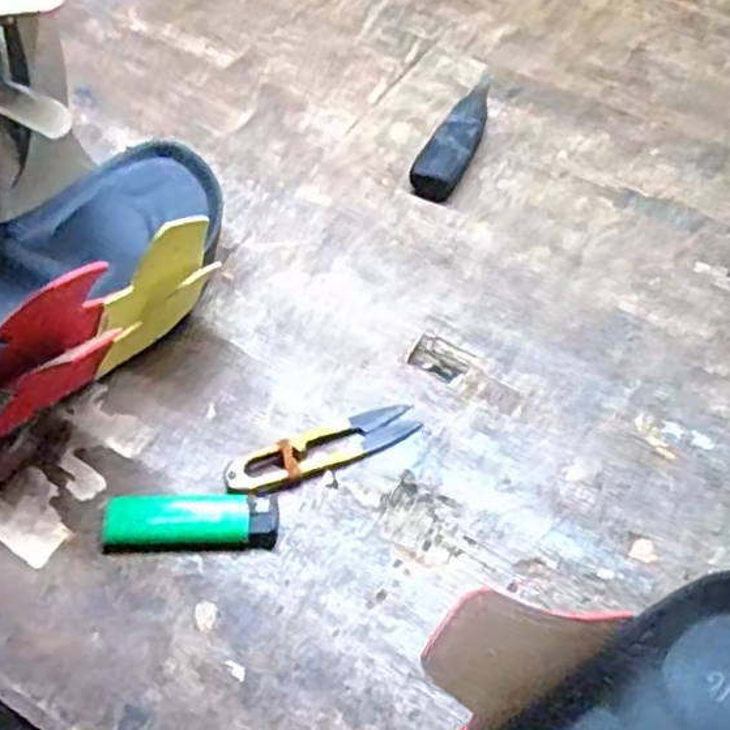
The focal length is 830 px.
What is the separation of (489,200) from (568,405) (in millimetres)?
157

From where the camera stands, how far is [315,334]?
466 mm

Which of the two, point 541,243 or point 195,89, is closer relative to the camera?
point 541,243

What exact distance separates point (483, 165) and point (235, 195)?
0.533ft

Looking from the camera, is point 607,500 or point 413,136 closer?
point 607,500

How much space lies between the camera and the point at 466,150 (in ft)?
1.741

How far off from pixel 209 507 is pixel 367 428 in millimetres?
90

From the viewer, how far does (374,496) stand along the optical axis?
0.411 m

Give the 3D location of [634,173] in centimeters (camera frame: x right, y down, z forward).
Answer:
(17.6, -12.5, 54.4)

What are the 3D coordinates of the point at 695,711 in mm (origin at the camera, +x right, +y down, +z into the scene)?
(136, 143, 336)

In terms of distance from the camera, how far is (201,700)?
350mm

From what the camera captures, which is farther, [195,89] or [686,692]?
[195,89]

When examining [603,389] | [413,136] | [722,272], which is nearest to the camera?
[603,389]

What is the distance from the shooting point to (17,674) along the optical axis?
0.357m

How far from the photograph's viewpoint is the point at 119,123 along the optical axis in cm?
56.6

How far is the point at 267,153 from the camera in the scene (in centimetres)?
55.4

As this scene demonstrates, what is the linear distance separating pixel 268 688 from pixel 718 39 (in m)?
0.558

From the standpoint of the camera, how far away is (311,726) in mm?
346

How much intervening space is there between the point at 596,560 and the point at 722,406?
4.66 inches

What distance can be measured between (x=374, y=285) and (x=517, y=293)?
0.276 feet

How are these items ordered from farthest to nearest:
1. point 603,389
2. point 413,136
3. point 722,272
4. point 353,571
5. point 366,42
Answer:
point 366,42 → point 413,136 → point 722,272 → point 603,389 → point 353,571

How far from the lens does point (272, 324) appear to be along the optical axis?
0.471 metres

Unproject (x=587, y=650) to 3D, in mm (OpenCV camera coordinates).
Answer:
(91, 117, 333)
